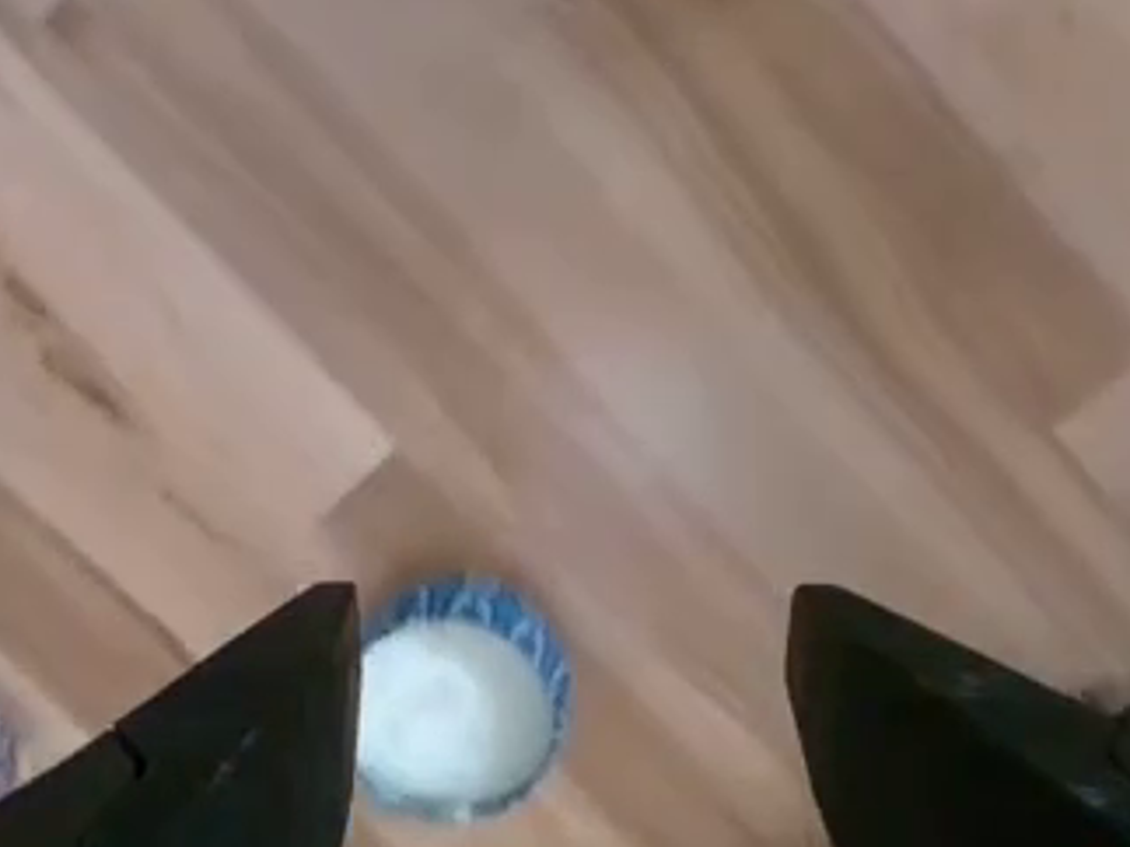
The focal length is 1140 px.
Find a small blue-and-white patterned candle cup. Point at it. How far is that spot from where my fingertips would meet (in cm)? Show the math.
Where the fingertips would meet: at (599, 629), depth ≈ 10.9 cm
Small blue-and-white patterned candle cup: at (470, 677), depth ≈ 29.9 cm
Forward = object depth - fingertip depth = 29.9 - 10.9 = 19.0 cm
Right of the fingertips ≈ -1.5 cm
Down from the fingertips ≈ 4.5 cm
Straight-line distance = √(forward² + right² + down²) = √(19.0² + (-1.5)² + 4.5²) = 19.6 cm
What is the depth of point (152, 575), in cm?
33.5
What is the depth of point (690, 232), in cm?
30.2
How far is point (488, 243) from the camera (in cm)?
30.6
